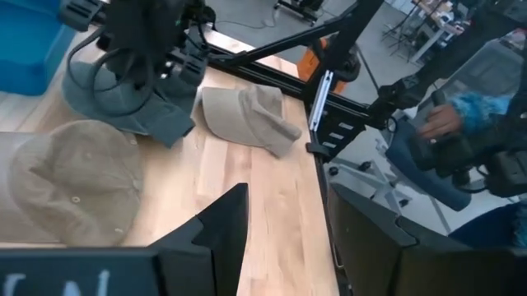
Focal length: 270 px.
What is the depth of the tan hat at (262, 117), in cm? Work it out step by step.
Actual span ≈ 20.1 cm
Edge pixels: (203, 98), (299, 129)
Span in pixels = sqrt((299 - 203)^2 + (129 - 98)^2) = 101 px
Depth = focal length * actual span / span in pixels = 270 * 20.1 / 101 = 53.7 cm
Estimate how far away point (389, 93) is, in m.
0.743
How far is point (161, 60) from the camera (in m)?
0.350
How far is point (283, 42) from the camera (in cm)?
61.8
